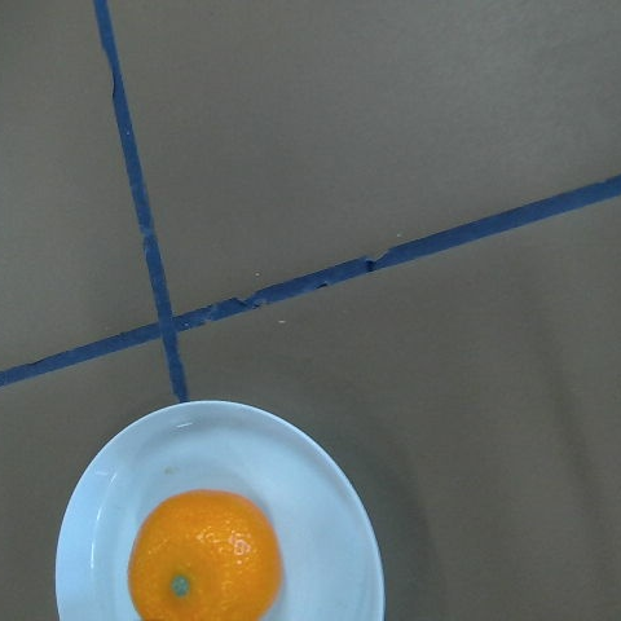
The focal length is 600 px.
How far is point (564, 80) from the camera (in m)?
0.313
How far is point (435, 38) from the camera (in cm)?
33.6
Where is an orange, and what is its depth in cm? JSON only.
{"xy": [206, 563], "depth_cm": 27.8}
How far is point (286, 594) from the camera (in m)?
0.316
